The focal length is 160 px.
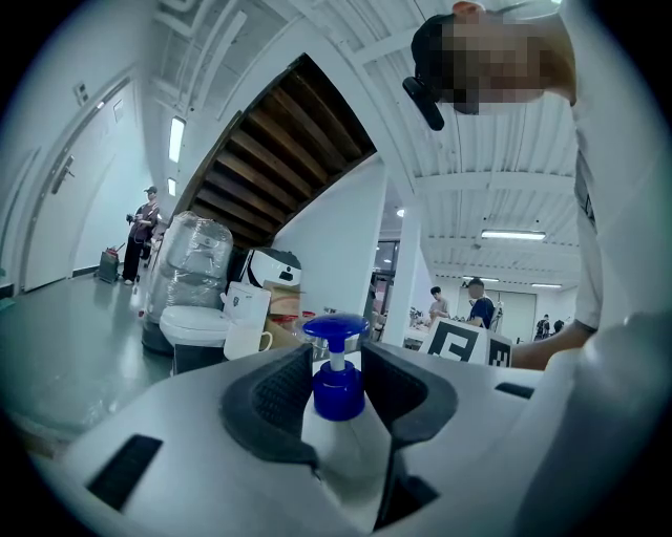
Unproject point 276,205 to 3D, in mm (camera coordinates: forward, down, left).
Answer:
(2022, -872, 821)

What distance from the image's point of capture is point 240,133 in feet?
3.715

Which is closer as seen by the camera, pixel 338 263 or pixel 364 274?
pixel 364 274

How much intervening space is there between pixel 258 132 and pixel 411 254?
7.480 feet

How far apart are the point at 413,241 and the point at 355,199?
100.4 centimetres

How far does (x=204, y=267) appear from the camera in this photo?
1.006 meters

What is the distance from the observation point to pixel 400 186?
73.54 inches

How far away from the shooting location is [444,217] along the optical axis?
100.30 inches

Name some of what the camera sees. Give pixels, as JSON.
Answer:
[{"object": "white soap dispenser", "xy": [339, 390]}]

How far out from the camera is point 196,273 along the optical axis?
0.967 m

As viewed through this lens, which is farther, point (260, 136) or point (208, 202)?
point (208, 202)

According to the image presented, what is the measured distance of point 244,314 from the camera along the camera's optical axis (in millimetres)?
962

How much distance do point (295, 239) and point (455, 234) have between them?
3.268m

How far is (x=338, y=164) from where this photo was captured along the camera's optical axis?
1658 millimetres

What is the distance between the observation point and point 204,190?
1460 millimetres

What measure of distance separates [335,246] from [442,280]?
16.815 ft

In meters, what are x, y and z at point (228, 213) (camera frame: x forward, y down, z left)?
(1.802, -0.727, 1.428)

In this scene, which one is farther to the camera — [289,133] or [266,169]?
[266,169]
